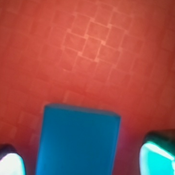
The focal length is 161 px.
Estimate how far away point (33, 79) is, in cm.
8.5
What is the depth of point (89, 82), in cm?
8.5
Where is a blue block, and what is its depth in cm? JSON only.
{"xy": [74, 159], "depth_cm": 6.8}
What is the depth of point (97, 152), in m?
0.068
